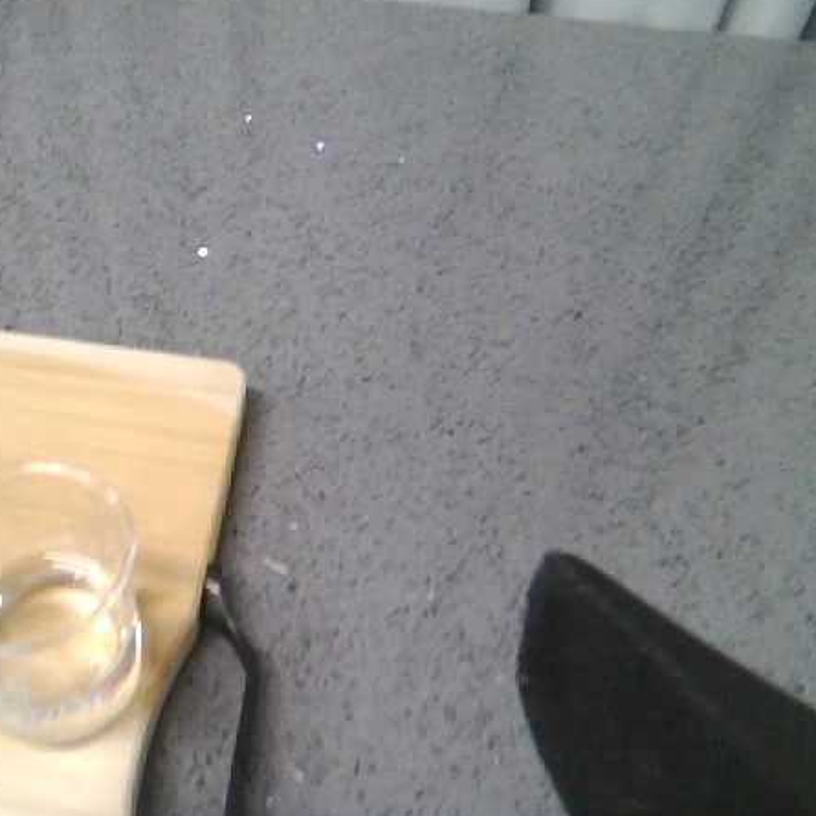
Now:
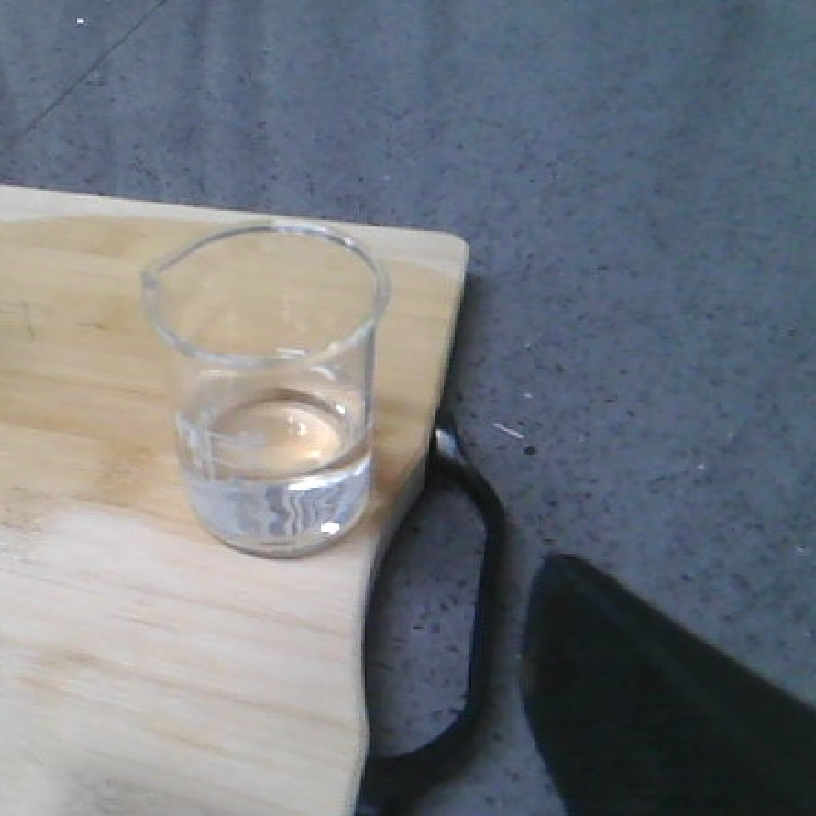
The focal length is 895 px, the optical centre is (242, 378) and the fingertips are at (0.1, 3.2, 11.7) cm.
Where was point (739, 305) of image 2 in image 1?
[476, 420]
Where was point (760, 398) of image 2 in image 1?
[483, 522]
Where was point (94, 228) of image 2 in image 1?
out of view
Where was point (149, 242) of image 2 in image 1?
out of view
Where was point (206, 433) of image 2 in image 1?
out of view
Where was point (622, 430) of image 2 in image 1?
[369, 561]
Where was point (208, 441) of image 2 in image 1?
out of view
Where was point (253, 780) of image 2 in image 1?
out of view
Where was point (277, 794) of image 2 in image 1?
out of view
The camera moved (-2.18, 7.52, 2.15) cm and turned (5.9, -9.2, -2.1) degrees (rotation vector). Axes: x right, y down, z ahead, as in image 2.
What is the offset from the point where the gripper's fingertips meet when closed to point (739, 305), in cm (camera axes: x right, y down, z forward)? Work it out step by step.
Same point in image 1: (476, 420)
Lens distortion: small
With the camera's turn undone = (476, 420) rotated by (-5.9, 9.2, 2.1) degrees = (638, 530)
Shift in y = 530 − 305 = 225 px
Pixels from centre = 530 − 378 = 152 px
Depth = (focal length × move down − pixels from centre × move ahead) / shift = (895 × 7.52 − 152 × 2.15) / 225 = (6730.4 − 326.8) / 225 = 6403.6 / 225 = 28.5 cm
Right of the camera ≈ 15.7 cm
Down from the camera ≈ -2.3 cm
From the fingertips = (right, down, depth) − fingertips = (15.7, -2.3, 28.5) − (0.1, 3.2, 11.7) = (15.6, -5.5, 16.8) cm
If I closed now, would that point be between the fingertips? no
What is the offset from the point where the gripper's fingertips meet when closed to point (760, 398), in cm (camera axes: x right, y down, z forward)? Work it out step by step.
Same point in image 1: (483, 522)
Lens distortion: small
With the camera's turn undone = (483, 522) rotated by (-5.9, 9.2, 2.1) degrees = (646, 643)
Shift in y = 643 − 398 = 245 px
Pixels from centre = 643 − 378 = 265 px
Depth = (focal length × move down − pixels from centre × move ahead) / shift = (895 × 7.52 − 265 × 2.15) / 245 = (6730.4 − 569.75) / 245 = 6160.65 / 245 = 25.1 cm
Right of the camera ≈ 14.3 cm
Down from the camera ≈ 0.6 cm
From the fingertips = (right, down, depth) − fingertips = (14.3, 0.6, 25.1) − (0.1, 3.2, 11.7) = (14.2, -2.6, 13.4) cm
If I closed now, would that point be between the fingertips? no
